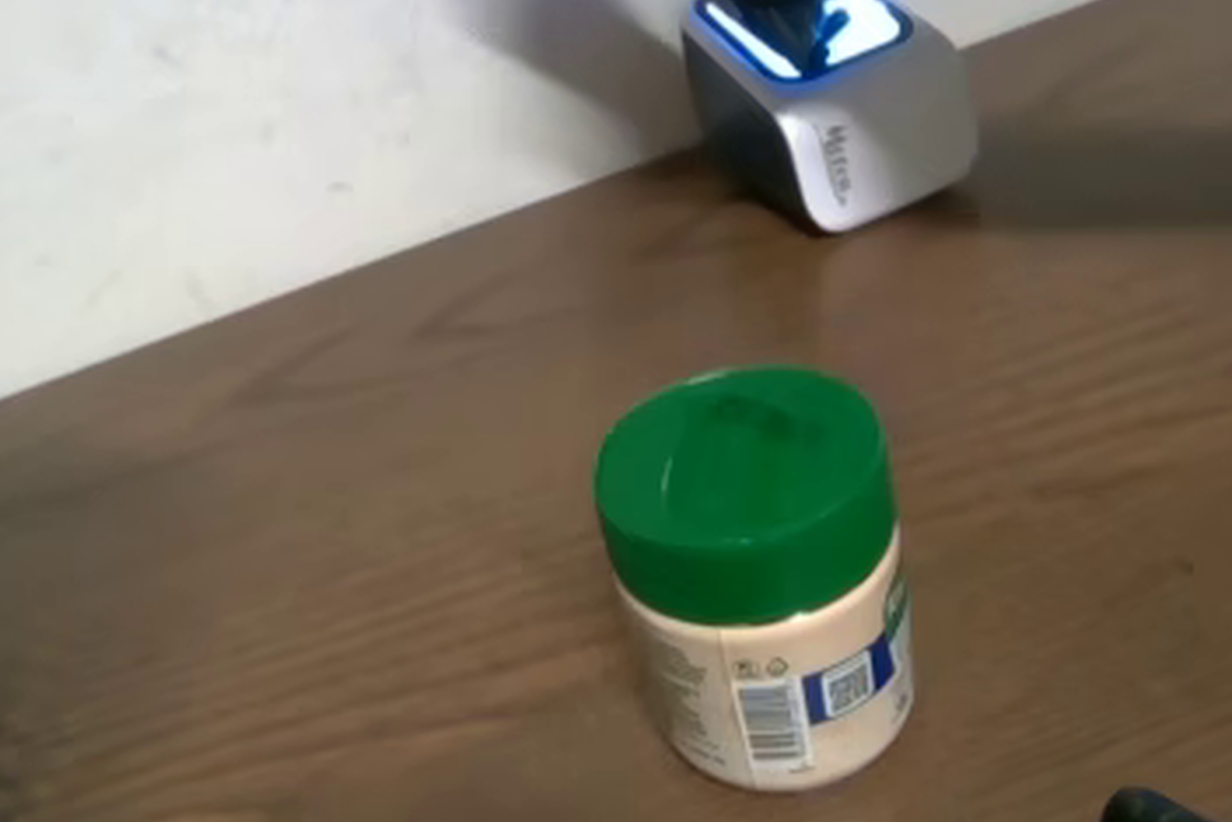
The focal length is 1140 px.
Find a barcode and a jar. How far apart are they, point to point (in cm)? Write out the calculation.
Barcode: at (775, 725), depth ≈ 26.1 cm
Jar: at (743, 487), depth ≈ 24.6 cm
Gap across the image ≈ 5.6 cm
Depth gap = 26.1 − 24.6 = 1.5 cm
Total distance = √(gap across the image² + depth gap²) = √(5.6² + 1.5²) = 5.8 cm
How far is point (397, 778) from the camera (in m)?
0.316
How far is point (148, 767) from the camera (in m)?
0.347
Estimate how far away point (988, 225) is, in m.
0.472
